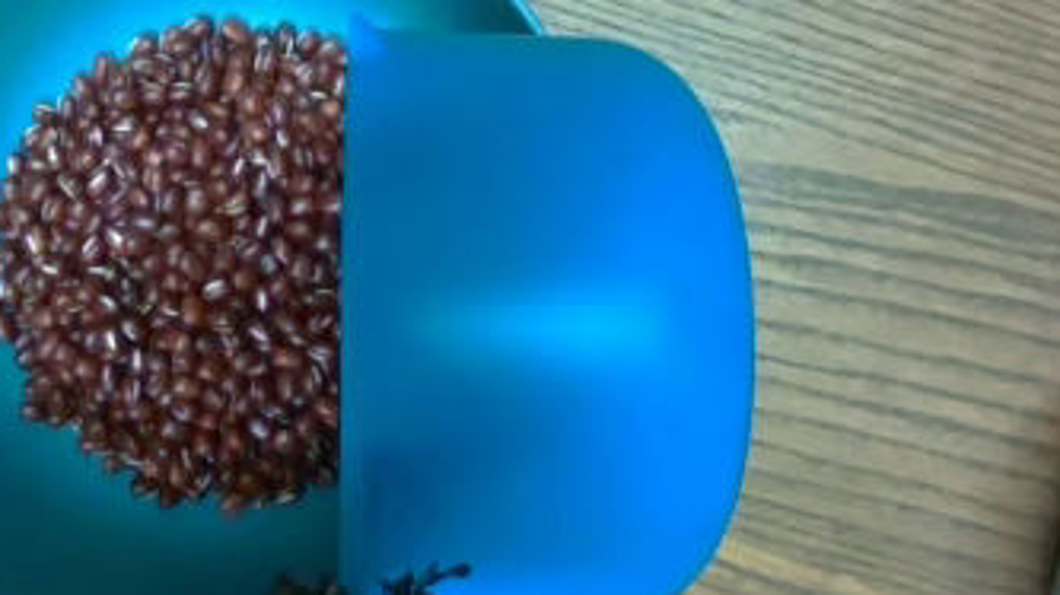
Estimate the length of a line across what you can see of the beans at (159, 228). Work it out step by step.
Physical size ≈ 11.5 cm
Edges: (154, 496), (163, 31)
Apparent size = √((163 − 154)² + (496 − 31)²) = 465 px
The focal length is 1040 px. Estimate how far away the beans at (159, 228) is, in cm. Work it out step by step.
Distance from the camera = focal length × physical size / apparent size = 1040 × 11.5 / 465 = 25.7 cm
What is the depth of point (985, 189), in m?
0.296
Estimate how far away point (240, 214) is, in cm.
24.5
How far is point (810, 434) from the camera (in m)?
0.299
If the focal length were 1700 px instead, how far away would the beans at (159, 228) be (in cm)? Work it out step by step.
Distance from the camera = focal length × physical size / apparent size = 1700 × 11.5 / 465 = 42.0 cm
